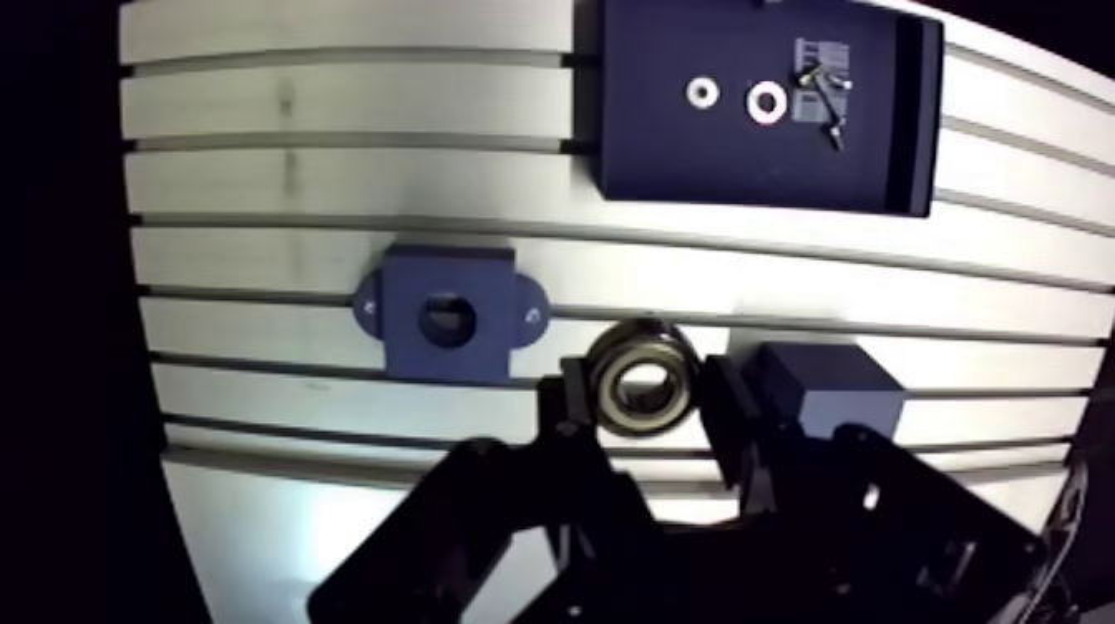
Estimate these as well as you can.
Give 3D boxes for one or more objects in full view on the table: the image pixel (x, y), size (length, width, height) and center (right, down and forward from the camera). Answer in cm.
dark blue block: [445, 314], [11.5, 7.8, 2.6], [-6.4, -0.2, 37.0] cm

